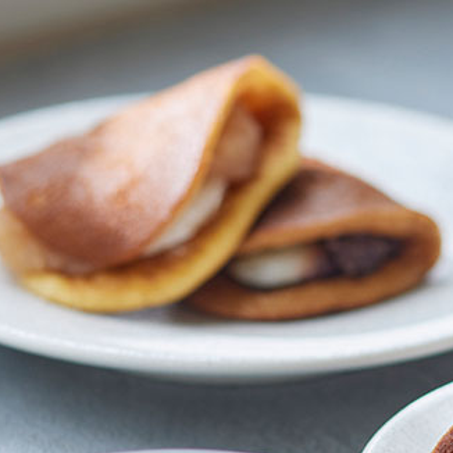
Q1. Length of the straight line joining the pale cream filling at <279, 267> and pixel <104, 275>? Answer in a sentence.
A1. distance from the pale cream filling at <279, 267> to pixel <104, 275> is roughly 5.7 cm

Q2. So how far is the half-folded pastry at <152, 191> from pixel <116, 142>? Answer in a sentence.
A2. In the real scene, the half-folded pastry at <152, 191> and pixel <116, 142> are separated by 3.8 cm, point to point.

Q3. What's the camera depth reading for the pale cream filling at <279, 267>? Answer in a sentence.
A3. Looking through the camera, the pale cream filling at <279, 267> is about 67.2 cm away.

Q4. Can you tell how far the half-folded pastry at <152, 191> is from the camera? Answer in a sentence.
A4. Seen from the camera, the half-folded pastry at <152, 191> lies at a depth of 66.2 cm.

